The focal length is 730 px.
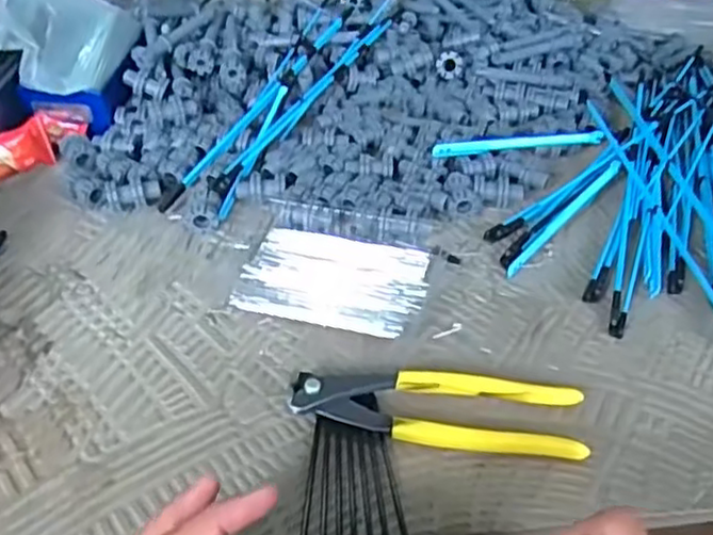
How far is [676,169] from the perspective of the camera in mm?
549

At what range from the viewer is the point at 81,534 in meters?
0.375

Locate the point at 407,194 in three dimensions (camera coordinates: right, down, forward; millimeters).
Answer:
(38, -54, 541)

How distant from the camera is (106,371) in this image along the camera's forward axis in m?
0.452

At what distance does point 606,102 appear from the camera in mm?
632

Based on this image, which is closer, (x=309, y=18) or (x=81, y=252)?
(x=81, y=252)

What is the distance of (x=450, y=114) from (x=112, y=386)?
0.355 metres

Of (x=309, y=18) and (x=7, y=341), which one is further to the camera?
(x=309, y=18)

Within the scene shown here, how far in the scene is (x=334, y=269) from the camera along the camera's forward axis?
0.507m

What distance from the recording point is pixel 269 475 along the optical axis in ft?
1.299

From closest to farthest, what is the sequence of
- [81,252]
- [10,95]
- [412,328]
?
[412,328], [81,252], [10,95]

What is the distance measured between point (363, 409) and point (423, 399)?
0.038 m

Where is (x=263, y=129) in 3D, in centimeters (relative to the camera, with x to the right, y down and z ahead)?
(-7.6, -11.3, 60.4)

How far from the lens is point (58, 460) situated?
1.338 ft

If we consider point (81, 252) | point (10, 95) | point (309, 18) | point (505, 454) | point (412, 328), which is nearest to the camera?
point (505, 454)

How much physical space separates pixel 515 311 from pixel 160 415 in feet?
0.756

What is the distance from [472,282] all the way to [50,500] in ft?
0.932

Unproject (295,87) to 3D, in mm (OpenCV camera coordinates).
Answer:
(-52, -155, 632)

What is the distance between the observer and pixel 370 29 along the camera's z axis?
0.676m

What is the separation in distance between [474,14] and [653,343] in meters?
0.395

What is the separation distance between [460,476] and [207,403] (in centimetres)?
15.3

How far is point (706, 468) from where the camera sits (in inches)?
15.28

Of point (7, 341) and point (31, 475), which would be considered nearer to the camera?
point (31, 475)
